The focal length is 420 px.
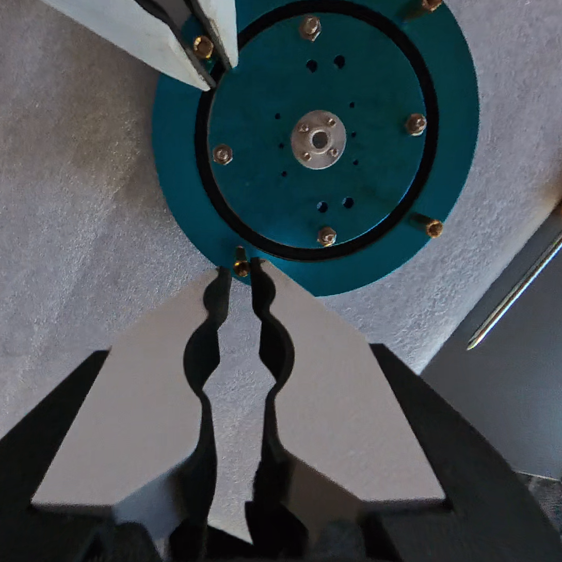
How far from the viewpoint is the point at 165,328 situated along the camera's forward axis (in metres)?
0.099

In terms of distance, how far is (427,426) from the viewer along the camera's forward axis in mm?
78

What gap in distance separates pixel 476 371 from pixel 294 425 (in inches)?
7.32

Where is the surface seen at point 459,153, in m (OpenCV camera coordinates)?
(0.065, -0.048, 0.168)

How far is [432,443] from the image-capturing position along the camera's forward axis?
0.245 feet

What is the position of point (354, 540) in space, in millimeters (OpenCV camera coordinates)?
(10, 37, 58)

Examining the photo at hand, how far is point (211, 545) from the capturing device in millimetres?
285

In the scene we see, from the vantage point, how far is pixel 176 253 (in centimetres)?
18.6

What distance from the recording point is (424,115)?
0.162m

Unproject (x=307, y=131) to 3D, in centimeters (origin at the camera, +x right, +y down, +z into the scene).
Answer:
(0.8, -5.3, 15.5)

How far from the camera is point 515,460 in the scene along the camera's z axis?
0.253m

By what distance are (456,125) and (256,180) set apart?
77 millimetres

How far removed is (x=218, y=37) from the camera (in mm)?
134

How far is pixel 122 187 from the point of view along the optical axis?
0.175 m
